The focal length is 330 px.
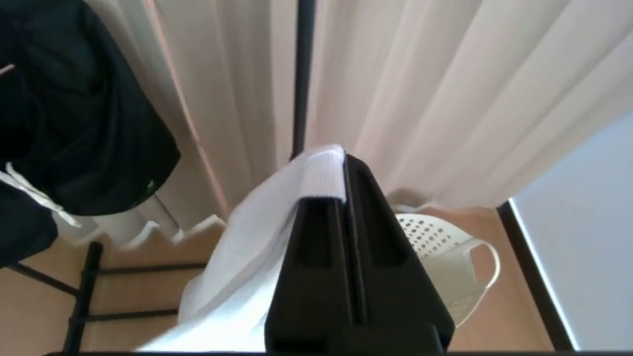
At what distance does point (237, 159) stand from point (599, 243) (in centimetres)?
122.5

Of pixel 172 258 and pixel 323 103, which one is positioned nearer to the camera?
pixel 323 103

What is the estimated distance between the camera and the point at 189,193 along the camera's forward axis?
3.833 feet

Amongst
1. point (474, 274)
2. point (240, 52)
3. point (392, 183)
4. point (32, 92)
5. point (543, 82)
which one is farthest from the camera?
point (392, 183)

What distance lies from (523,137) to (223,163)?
3.161ft

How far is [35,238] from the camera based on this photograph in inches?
24.64

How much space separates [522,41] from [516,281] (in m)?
1.08

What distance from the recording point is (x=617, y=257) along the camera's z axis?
102.9 cm

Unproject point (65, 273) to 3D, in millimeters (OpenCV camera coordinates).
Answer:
(-975, 370, 1252)

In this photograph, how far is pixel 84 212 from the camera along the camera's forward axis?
0.63m

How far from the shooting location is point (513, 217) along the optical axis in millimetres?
1457

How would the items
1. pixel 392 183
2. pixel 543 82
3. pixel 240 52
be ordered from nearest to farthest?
pixel 240 52, pixel 543 82, pixel 392 183

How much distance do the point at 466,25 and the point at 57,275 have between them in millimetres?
1589

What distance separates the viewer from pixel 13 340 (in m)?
1.12

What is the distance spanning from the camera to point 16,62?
0.45 m

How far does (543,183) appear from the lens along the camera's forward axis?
4.221 feet

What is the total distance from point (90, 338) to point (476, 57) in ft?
4.91

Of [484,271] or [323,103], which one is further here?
[484,271]

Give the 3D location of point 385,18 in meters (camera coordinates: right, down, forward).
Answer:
(0.137, -0.316, 0.649)

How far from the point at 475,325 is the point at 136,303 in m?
1.31

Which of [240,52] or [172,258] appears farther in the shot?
[172,258]

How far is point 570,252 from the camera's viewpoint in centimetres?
118.9

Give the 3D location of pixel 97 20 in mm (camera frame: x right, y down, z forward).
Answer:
(-338, -243, 500)
